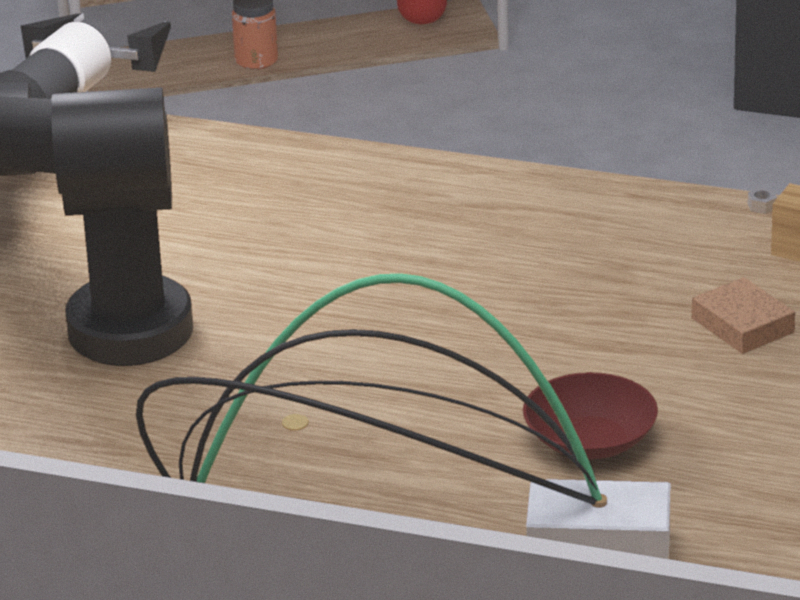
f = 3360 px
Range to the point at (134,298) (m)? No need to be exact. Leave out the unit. 3.1
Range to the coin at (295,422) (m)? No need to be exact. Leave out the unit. 3.0
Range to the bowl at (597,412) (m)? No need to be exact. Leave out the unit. 3.0
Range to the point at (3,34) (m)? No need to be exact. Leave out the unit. 5.2
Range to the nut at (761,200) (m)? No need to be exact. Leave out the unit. 3.3
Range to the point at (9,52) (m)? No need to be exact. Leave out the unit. 5.1
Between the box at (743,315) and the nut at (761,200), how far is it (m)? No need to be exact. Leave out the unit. 0.2
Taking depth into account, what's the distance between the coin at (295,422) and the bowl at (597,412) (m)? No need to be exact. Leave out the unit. 0.3
